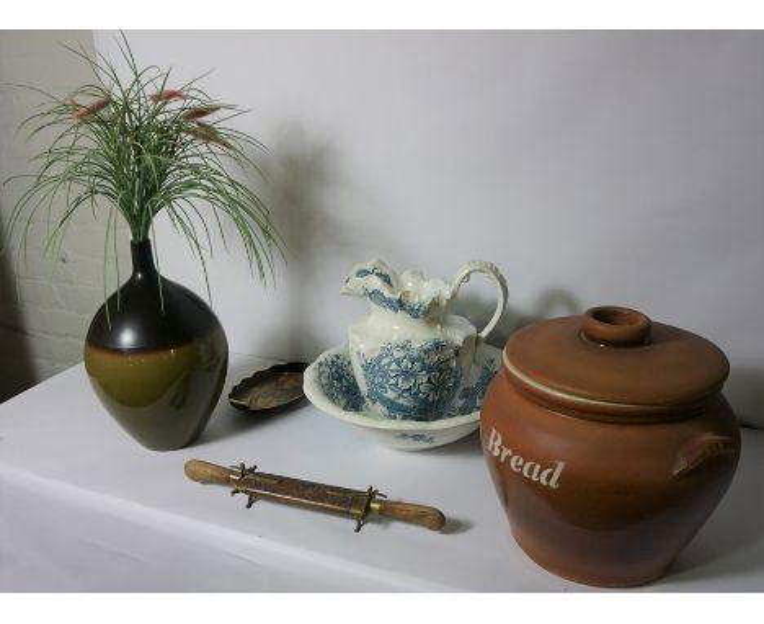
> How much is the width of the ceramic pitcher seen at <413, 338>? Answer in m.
~0.221 m
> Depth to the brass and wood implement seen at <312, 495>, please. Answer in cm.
~140.1 cm
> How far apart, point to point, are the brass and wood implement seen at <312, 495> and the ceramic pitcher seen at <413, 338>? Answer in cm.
~27.1 cm
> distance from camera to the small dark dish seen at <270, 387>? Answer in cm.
~171.5 cm
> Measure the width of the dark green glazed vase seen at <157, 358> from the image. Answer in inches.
~8.4 in
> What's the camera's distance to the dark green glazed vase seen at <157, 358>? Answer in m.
~1.456 m
